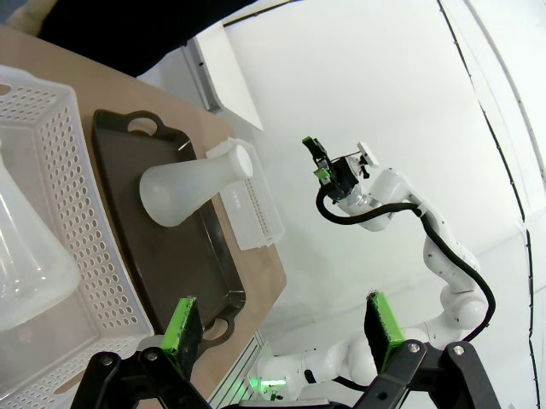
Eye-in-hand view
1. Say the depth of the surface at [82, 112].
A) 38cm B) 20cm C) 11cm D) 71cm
A)
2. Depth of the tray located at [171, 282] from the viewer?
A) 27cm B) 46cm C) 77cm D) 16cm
B)
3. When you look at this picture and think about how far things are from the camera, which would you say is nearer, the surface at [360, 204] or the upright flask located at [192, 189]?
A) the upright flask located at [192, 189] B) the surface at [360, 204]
A)
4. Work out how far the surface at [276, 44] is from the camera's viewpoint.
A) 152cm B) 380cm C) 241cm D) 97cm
A)
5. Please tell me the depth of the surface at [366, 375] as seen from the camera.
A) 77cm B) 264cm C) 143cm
A)
